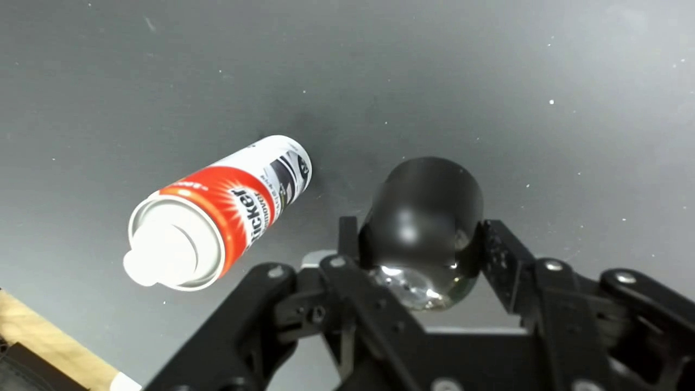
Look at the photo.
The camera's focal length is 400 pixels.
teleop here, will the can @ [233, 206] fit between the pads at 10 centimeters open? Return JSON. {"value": true}
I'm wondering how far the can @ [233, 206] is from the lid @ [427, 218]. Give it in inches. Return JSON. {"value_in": 4.0}
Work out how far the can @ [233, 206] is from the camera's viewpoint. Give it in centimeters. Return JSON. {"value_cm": 20.3}
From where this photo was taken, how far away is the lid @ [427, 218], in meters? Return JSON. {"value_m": 0.151}
